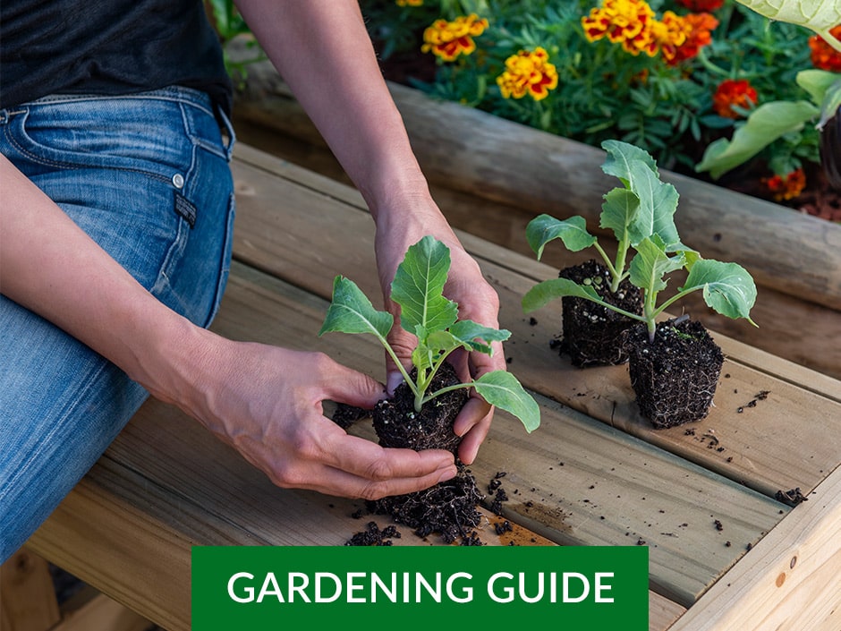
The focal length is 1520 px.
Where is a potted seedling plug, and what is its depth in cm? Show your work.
Location: (429, 379)
Endpoints: (408, 250), (456, 529)
Apparent span = √((456 − 408)² + (529 − 250)²) = 283 px
Actual span ≈ 19.4 cm
Distance = focal length × actual span ÷ apparent span = 1520 × 19.4 ÷ 283 = 104.2 cm
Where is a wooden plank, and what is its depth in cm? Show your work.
Location: (547, 456)
Endpoints: (229, 294), (739, 554)
Apparent span = √((739 − 229)² + (554 − 294)²) = 572 px
Actual span ≈ 42.1 cm
Distance = focal length × actual span ÷ apparent span = 1520 × 42.1 ÷ 572 = 111.9 cm
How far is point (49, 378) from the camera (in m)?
1.081
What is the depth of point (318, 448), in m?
1.012
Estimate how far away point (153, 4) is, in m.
1.236
